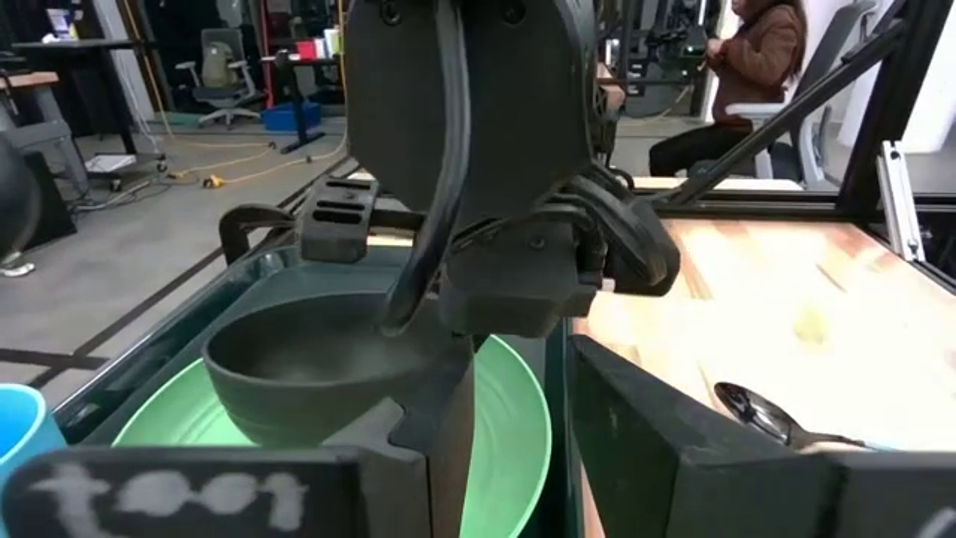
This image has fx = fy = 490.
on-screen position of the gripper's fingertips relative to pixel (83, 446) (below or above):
above
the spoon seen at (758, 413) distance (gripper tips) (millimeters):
273
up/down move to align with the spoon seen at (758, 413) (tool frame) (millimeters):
down by 136
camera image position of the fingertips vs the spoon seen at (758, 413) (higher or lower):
higher
